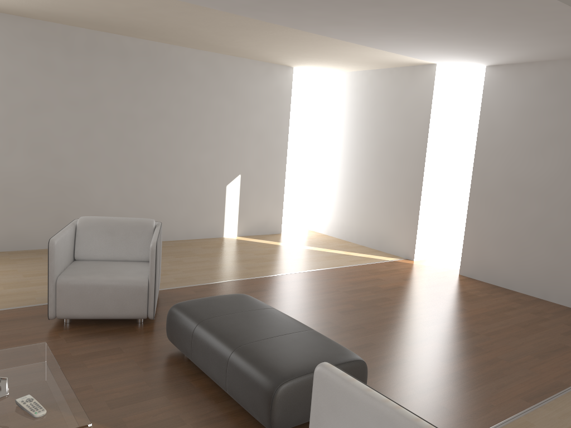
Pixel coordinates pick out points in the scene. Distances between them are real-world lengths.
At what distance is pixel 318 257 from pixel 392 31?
307cm

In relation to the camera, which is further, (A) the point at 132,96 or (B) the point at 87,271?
(A) the point at 132,96

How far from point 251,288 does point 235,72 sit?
344 centimetres

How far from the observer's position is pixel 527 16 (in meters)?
3.64

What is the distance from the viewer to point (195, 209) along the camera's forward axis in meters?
6.96

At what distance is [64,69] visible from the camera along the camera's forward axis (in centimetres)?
568

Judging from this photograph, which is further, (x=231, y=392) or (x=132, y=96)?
(x=132, y=96)

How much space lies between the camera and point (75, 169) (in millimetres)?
5923

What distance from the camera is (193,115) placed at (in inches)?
264

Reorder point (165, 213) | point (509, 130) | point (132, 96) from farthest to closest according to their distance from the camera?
1. point (165, 213)
2. point (132, 96)
3. point (509, 130)

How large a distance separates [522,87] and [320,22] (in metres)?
2.59

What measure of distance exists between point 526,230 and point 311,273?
7.91 ft

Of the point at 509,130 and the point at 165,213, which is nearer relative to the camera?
the point at 509,130

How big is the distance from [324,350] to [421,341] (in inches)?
57.1

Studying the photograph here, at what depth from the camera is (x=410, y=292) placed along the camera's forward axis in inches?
204

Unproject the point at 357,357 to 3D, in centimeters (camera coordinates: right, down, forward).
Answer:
(40, 80, 274)

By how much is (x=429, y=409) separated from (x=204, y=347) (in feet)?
4.46

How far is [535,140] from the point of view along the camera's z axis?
5331 mm

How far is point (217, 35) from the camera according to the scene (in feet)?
18.3

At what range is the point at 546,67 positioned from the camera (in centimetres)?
521

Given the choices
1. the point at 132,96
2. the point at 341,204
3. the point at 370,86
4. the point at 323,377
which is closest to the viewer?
the point at 323,377

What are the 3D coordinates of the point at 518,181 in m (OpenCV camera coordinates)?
(2.59, -0.36, 5.49)

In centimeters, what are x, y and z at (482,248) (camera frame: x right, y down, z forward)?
(234, 41, 587)
